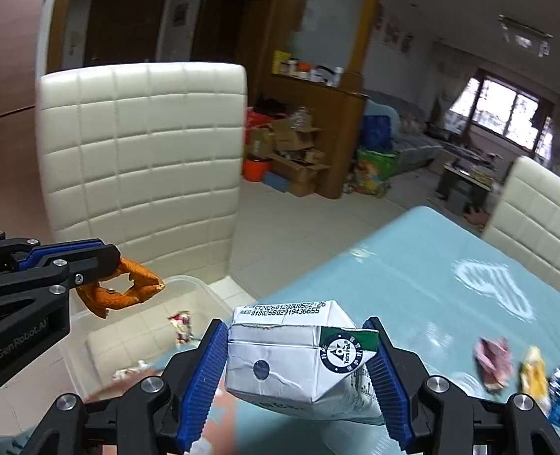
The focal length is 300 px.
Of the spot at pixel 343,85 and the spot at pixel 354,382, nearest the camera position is the spot at pixel 354,382.
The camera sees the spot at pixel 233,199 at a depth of 0.6 m.
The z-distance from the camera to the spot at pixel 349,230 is 2.0 m.
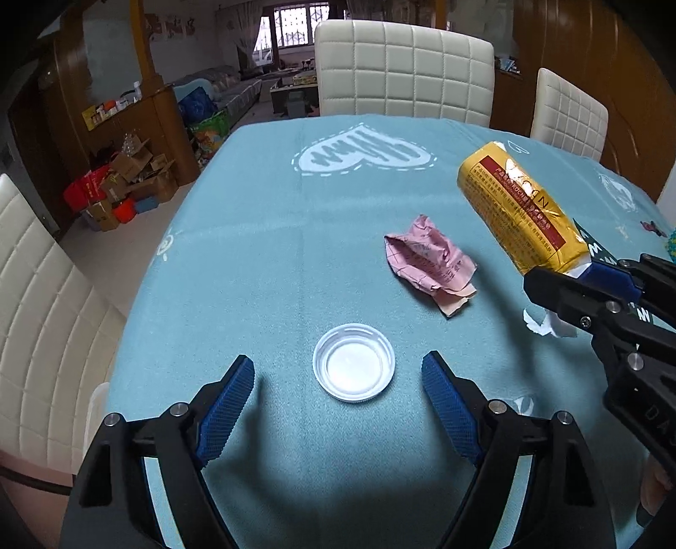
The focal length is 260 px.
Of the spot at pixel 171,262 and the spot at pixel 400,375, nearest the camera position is the spot at pixel 400,375.
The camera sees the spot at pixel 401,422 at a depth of 0.1 m.
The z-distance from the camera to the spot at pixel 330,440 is 0.1 m.
